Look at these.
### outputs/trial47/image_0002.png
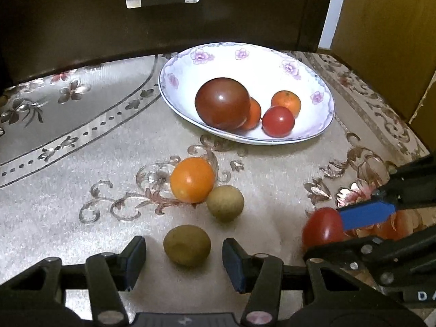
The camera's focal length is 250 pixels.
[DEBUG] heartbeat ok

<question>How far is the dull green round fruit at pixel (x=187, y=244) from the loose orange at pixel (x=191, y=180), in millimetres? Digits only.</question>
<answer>45</answer>
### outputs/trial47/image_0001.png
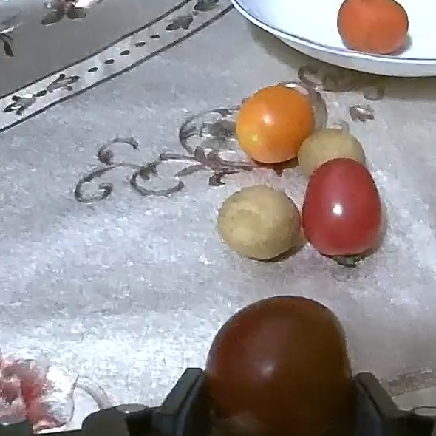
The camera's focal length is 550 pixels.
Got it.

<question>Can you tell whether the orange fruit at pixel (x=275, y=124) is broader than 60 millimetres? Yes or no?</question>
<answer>no</answer>
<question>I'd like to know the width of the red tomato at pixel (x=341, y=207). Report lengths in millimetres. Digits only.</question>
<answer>28</answer>
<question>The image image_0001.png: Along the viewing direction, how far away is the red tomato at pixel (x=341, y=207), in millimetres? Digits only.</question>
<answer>183</answer>
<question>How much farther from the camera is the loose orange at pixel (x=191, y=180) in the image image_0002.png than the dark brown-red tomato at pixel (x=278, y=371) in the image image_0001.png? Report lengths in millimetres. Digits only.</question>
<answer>42</answer>
